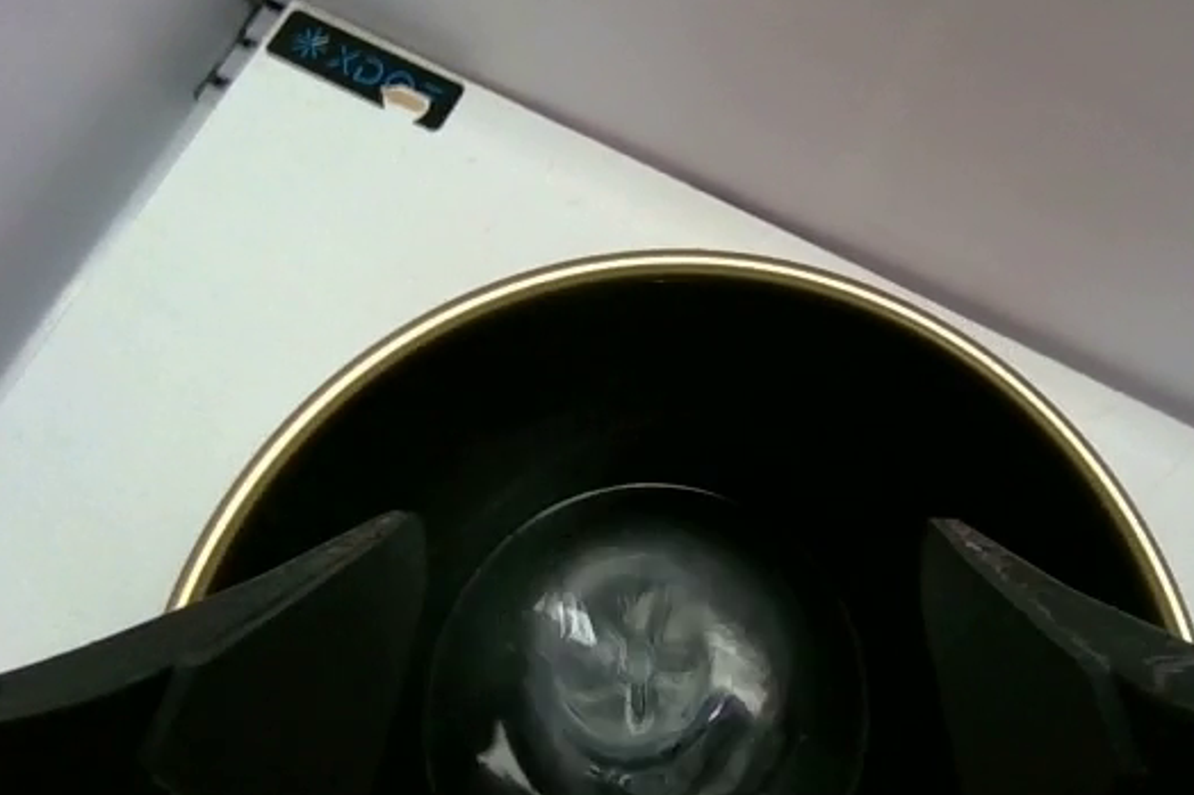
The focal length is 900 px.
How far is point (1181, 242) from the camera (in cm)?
37.7
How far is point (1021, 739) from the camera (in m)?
0.101
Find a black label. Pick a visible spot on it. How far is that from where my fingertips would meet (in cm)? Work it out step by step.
Where the fingertips would meet: at (668, 537), depth: about 14.9 cm
Black label: at (311, 42), depth: about 50.7 cm
Ahead = object depth - fingertip depth = 50.7 - 14.9 = 35.8 cm
Right of the fingertips: about -21.7 cm
Down from the fingertips: about -24.3 cm
Distance = sqrt(ahead^2 + right^2 + down^2) = sqrt(35.8^2 + (-21.7)^2 + (-24.3)^2) = 48.4 cm
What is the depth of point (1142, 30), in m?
0.295
